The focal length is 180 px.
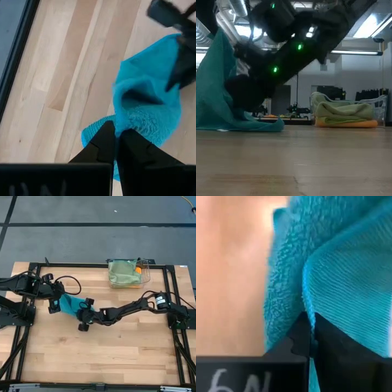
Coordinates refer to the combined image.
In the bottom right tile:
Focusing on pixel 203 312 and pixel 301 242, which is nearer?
pixel 301 242

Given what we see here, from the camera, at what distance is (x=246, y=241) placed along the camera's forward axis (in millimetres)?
199

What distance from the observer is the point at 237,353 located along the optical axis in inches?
5.16

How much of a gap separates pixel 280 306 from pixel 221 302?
0.223 feet

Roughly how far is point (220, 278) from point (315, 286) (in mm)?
97

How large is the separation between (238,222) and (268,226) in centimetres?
3.8

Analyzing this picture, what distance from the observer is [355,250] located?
0.11 metres

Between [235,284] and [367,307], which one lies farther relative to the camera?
[235,284]

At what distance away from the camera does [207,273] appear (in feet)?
0.52

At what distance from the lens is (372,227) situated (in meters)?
0.10

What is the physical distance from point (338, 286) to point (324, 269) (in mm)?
16

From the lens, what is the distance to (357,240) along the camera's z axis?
4.05 inches

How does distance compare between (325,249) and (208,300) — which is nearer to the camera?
(325,249)

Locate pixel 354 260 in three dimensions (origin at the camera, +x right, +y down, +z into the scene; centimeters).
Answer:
(3.8, -2.1, 11.0)

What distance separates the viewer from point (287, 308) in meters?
0.10

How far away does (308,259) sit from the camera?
9.9cm

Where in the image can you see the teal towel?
(306, 307)

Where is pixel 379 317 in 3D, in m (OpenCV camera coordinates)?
(0.065, 0.018, 0.137)
